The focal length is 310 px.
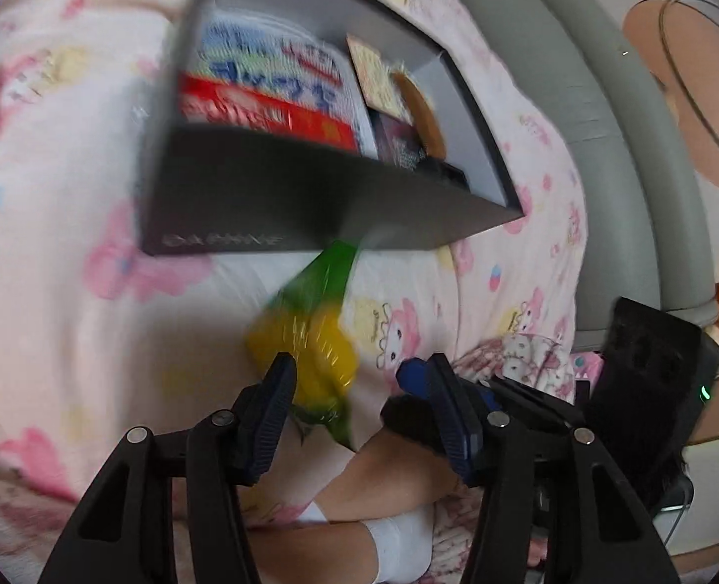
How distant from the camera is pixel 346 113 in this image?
0.725 ft

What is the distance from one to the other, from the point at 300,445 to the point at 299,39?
1.073ft

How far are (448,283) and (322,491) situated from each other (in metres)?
0.25

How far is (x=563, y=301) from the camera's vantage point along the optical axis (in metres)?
0.46

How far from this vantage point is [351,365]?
157 millimetres

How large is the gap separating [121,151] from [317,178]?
0.13 m

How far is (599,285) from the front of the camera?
0.61 m

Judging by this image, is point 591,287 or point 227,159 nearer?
point 227,159

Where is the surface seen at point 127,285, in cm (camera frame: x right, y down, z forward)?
(-12.0, -0.3, 12.5)

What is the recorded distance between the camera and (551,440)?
0.226 feet

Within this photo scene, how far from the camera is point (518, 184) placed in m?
0.40

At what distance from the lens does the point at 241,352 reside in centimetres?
16.5

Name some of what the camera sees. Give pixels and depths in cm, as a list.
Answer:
- corn packet (311,356): 15.2 cm
- black box (271,207): 13.5 cm

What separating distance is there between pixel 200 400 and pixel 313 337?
0.07 metres

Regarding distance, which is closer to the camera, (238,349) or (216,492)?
(216,492)

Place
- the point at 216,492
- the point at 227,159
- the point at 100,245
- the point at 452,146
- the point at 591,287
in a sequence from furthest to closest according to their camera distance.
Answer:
the point at 591,287 > the point at 452,146 > the point at 100,245 > the point at 227,159 > the point at 216,492

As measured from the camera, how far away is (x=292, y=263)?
201 mm

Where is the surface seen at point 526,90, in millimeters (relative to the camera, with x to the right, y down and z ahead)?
(464, -552, 610)
